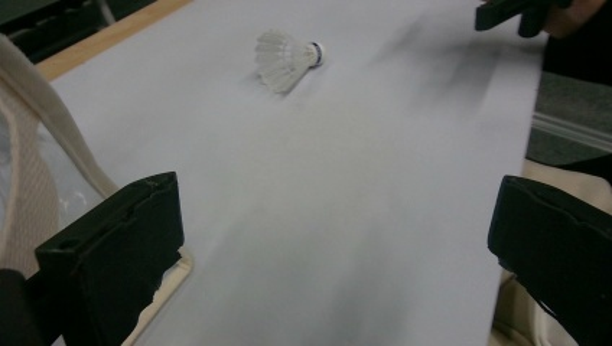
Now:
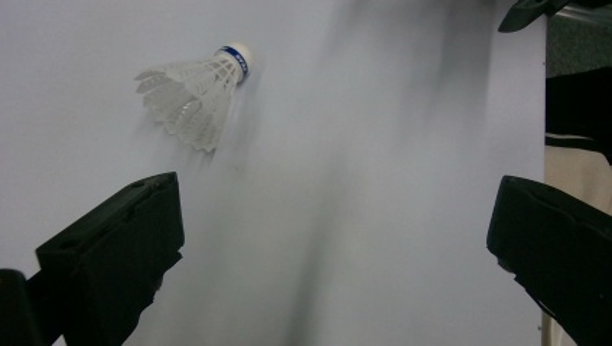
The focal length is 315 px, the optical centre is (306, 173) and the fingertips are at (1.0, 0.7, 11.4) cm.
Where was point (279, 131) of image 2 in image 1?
[331, 93]
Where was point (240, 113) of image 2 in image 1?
[309, 82]
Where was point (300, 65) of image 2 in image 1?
[356, 66]
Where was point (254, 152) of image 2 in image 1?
[312, 100]
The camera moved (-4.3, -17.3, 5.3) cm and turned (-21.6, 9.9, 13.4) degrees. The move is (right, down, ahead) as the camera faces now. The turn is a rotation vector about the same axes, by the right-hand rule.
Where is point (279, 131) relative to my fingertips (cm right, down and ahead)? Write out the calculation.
Same point in image 1: (331, 93)
Lens distortion: small
Without the rotation = (331, 93) rotated by (21.6, -9.9, -13.4) degrees = (237, -53)
Parallax in y = -53 - 131 = -184 px
Pixels from centre = -53 - 173 = -226 px
Depth = (focal length * move down - pixels from centre * move ahead) / parallax = (315 * (-17.3) - (-226) * 5.3) / (-184) = (-5449.5 - (-1197.8)) / (-184) = -4251.7 / (-184) = 23.1 cm
Right of the camera = (x - centre x) * depth / focal length = (279 - 306) * 23.1 / 315 = -2.0 cm
Down from the camera = (y - centre y) * depth / focal length = (131 - 173) * 23.1 / 315 = -3.1 cm
From the fingertips = (right, down, depth) - fingertips = (-2.0, -3.1, 23.1) - (1.0, 0.7, 11.4) = (-3.0, -3.8, 11.7) cm
Between the fingers? no
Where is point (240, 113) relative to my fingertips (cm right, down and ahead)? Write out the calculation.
Same point in image 1: (309, 82)
Lens distortion: small
Without the rotation = (309, 82) rotated by (21.6, -9.9, -13.4) degrees = (206, -64)
Parallax in y = -64 - 113 = -177 px
Pixels from centre = -64 - 173 = -237 px
Depth = (focal length * move down - pixels from centre * move ahead) / parallax = (315 * (-17.3) - (-237) * 5.3) / (-177) = (-5449.5 - (-1256.1)) / (-177) = -4193.4 / (-177) = 23.7 cm
Right of the camera = (x - centre x) * depth / focal length = (240 - 306) * 23.7 / 315 = -5.0 cm
Down from the camera = (y - centre y) * depth / focal length = (113 - 173) * 23.7 / 315 = -4.5 cm
From the fingertips = (right, down, depth) - fingertips = (-5.0, -4.5, 23.7) - (1.0, 0.7, 11.4) = (-6.0, -5.2, 12.3) cm
Between the fingers? no
